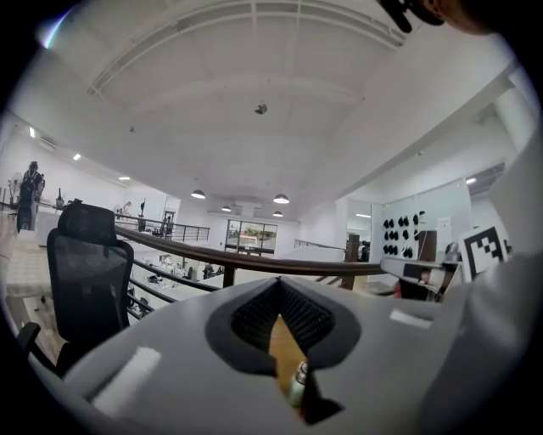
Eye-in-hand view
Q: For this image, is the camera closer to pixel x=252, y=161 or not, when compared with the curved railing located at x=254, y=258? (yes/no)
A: No
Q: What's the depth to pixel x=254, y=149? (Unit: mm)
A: 3161 millimetres
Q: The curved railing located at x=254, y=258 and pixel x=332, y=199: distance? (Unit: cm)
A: 297.4 centimetres
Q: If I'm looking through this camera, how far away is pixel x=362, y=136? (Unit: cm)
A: 169.0 centimetres
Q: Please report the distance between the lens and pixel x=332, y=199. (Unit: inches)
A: 120.9 inches
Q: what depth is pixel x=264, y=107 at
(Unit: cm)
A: 148.8 centimetres
